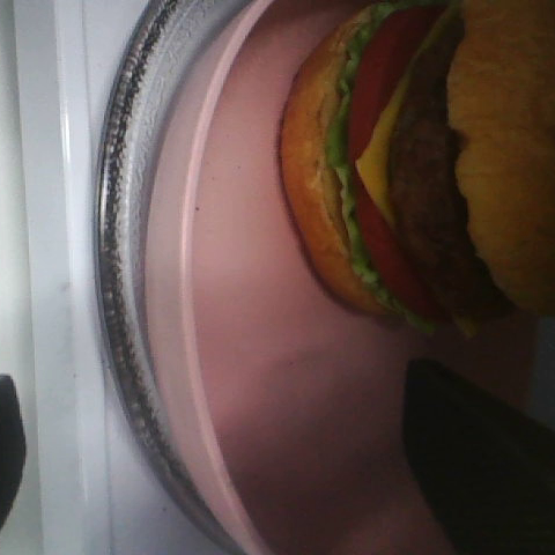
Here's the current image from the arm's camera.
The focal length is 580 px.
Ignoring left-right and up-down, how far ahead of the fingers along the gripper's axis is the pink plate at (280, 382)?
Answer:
approx. 7.3 cm
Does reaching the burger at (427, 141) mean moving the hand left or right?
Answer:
right
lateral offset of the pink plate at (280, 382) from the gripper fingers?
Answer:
right: 2.2 cm
